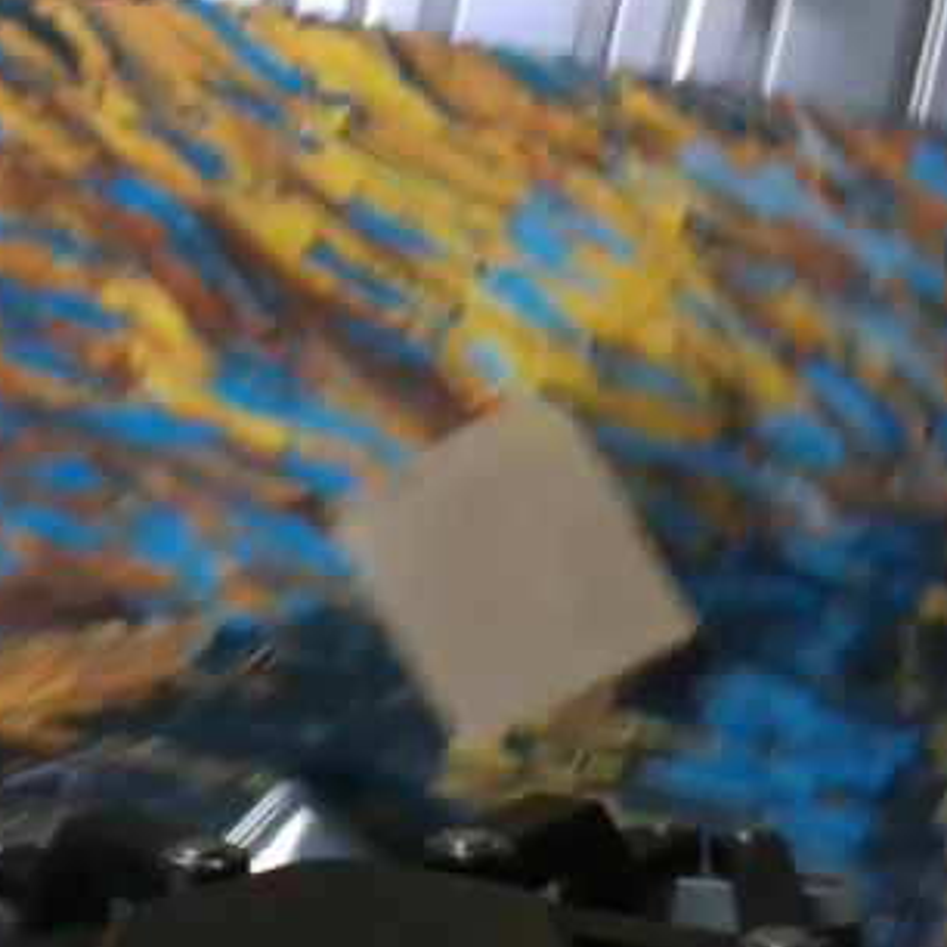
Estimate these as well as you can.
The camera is 359 millimetres above the tabletop.
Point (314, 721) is 0 millimetres above the tabletop.
